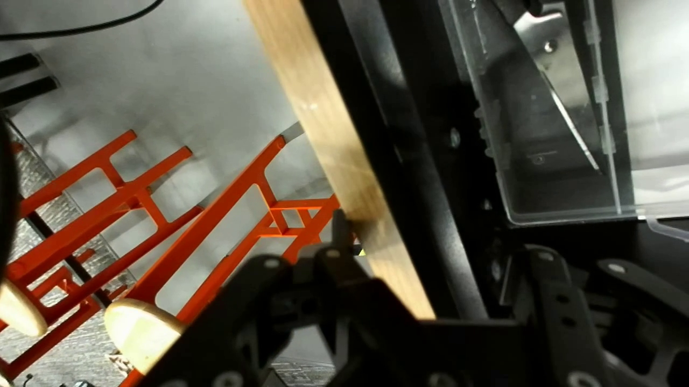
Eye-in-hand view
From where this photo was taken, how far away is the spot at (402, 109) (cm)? approximately 14.0 cm
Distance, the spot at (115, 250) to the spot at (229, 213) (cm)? approximately 100.6 cm
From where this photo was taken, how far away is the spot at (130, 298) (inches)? approximately 29.5 in
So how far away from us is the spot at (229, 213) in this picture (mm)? approximately 1532 mm
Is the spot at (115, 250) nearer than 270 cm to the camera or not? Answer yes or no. yes
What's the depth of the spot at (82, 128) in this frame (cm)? approximately 159.6 cm
